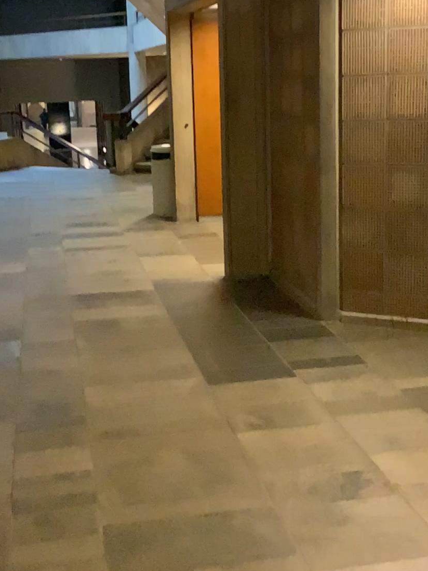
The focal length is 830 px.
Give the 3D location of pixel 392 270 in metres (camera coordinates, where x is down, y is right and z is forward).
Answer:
(-0.09, 1.03, 4.83)

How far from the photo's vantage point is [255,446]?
133 inches

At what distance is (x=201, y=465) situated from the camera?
3221 mm

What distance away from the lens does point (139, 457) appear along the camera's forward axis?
3.29 metres

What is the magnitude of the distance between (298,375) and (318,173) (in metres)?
1.33

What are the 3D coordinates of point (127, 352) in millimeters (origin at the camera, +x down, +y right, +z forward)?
(355, -463, 4458)

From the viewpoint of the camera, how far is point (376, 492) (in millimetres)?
3001

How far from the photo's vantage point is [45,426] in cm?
357

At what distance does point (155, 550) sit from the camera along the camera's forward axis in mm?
2672

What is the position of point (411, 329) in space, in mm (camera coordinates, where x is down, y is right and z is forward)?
(238, 1104, 4718)

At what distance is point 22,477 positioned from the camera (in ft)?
10.3

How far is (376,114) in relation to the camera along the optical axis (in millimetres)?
4635

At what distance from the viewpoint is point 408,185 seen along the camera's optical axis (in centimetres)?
466
